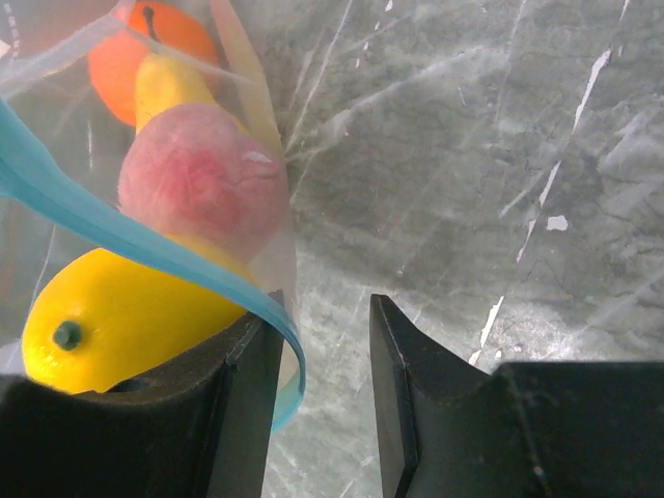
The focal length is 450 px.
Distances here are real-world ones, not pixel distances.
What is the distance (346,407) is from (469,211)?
0.430ft

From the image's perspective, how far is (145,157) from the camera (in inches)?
7.05

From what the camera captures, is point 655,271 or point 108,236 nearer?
point 108,236

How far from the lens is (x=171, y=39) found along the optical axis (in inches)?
10.21

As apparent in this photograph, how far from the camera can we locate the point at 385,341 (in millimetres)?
99

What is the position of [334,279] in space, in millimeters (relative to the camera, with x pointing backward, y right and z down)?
(-250, 2, 17)

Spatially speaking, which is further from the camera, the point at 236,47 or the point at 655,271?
the point at 236,47

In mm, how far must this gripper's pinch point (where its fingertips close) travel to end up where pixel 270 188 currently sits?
66

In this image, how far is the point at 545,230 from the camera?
173 mm

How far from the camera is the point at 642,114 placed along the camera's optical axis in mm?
148

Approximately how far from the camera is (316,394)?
267mm

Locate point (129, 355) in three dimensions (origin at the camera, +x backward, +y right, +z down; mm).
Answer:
(-129, -58, 30)

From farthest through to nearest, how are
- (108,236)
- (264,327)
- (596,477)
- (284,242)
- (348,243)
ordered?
1. (284,242)
2. (348,243)
3. (264,327)
4. (108,236)
5. (596,477)

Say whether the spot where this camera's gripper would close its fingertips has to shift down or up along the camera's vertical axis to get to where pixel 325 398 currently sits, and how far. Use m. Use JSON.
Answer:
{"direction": "down", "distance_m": 0.069}

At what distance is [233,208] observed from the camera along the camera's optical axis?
0.176 meters

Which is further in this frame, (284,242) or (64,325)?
(284,242)

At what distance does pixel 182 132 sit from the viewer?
0.184 meters

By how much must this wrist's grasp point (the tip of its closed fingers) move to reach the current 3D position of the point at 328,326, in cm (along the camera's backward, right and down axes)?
(-10.7, -0.1, 2.6)

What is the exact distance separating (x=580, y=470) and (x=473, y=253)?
0.171 m

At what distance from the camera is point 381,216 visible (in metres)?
0.225

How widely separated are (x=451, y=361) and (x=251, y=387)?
4.2 cm

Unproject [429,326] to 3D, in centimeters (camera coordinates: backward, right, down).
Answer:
(-21.2, 4.6, 3.7)

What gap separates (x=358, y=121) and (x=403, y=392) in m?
0.183

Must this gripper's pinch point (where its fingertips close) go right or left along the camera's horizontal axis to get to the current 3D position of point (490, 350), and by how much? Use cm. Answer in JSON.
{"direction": "right", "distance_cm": 7.0}

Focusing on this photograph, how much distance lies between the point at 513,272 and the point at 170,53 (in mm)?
216

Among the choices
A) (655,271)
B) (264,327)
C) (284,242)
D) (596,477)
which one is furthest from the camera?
(284,242)

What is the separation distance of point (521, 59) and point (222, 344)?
0.156m
